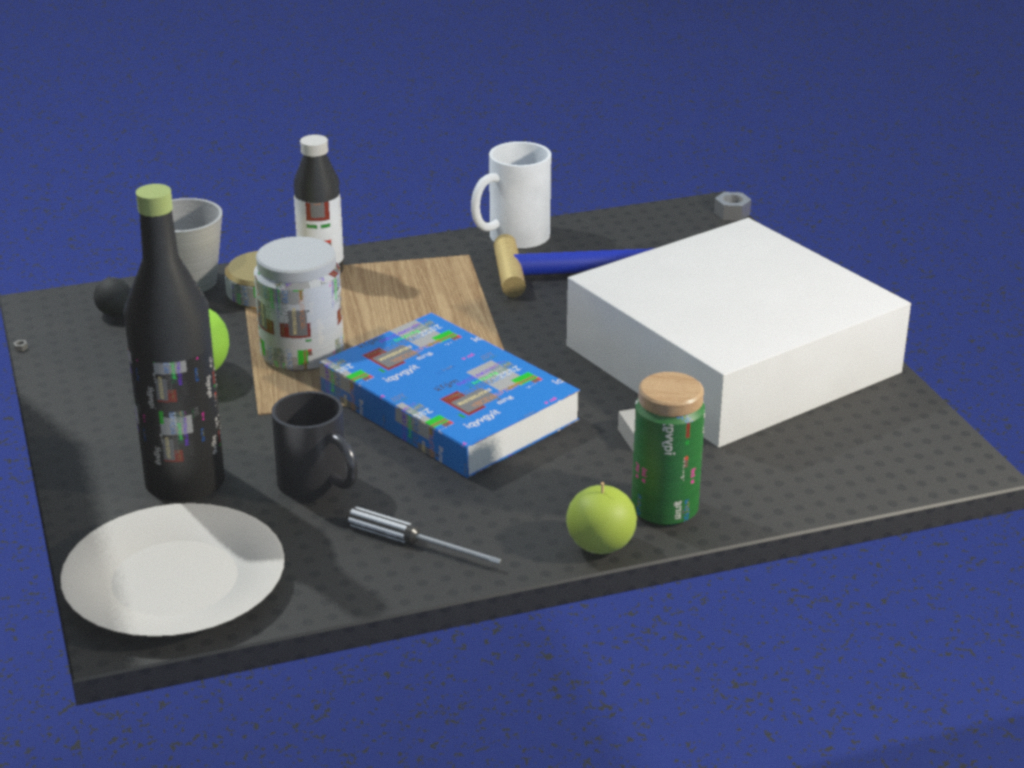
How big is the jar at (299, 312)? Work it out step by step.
True span ≈ 14.1 cm
Edge pixels: (294, 237), (303, 371)
Apparent span = √((303 - 294)² + (371 - 237)²) = 134 px
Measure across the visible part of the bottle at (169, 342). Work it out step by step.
True span ≈ 7.4 cm
Edge pixels: (128, 347), (211, 338)
Apparent span = √((211 - 128)² + (347 - 338)²) = 83 px
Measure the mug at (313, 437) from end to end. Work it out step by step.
True span ≈ 10.2 cm
Edge pixels: (310, 391), (319, 498)
Apparent span = √((319 - 310)² + (498 - 391)²) = 107 px
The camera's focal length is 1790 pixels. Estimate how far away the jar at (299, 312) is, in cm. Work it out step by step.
Depth = focal length × true span / apparent span = 1790 × 14.1 / 134 = 188.4 cm
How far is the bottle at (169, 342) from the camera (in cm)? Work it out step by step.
Depth = focal length × true span / apparent span = 1790 × 7.4 / 83 = 159.6 cm
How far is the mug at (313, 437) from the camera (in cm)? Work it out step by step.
Depth = focal length × true span / apparent span = 1790 × 10.2 / 107 = 170.6 cm
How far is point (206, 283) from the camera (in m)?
2.037
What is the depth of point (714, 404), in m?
1.744
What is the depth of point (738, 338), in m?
1.778
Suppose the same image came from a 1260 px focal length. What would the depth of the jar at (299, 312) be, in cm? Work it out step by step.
Depth = focal length × true span / apparent span = 1260 × 14.1 / 134 = 132.6 cm
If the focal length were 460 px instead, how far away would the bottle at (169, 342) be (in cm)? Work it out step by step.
Depth = focal length × true span / apparent span = 460 × 7.4 / 83 = 41.0 cm
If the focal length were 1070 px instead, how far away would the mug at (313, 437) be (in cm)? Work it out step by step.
Depth = focal length × true span / apparent span = 1070 × 10.2 / 107 = 102.0 cm
